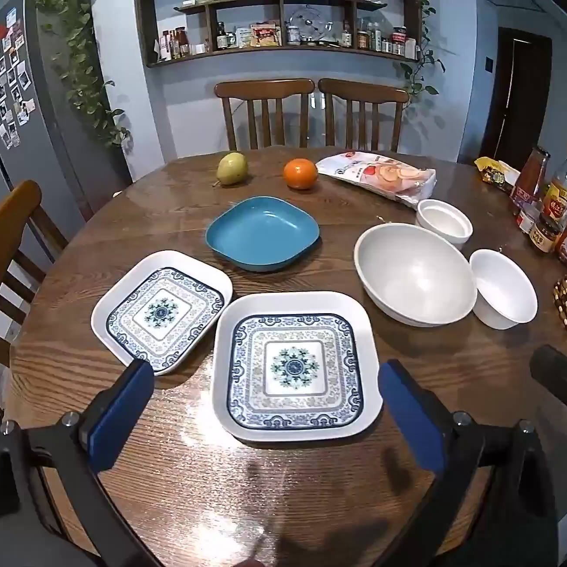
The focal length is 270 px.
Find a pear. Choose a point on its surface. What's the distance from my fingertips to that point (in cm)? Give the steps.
Where the fingertips would meet: at (269, 354), depth ≈ 13.1 cm
Pear: at (232, 169), depth ≈ 45.3 cm
Forward = object depth - fingertip depth = 45.3 - 13.1 = 32.2 cm
Right of the fingertips ≈ -6.7 cm
Down from the fingertips ≈ -24.6 cm
Distance = √(forward² + right² + down²) = √(32.2² + (-6.7)² + (-24.6)²) = 41.1 cm
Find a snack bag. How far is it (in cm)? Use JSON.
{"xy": [381, 174], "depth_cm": 40.9}
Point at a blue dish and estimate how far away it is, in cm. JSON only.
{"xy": [262, 237], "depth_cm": 36.6}
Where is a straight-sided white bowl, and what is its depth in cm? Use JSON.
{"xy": [445, 222], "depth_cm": 31.8}
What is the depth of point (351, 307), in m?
0.273
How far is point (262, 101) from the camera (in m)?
1.015
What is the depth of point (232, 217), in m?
0.379
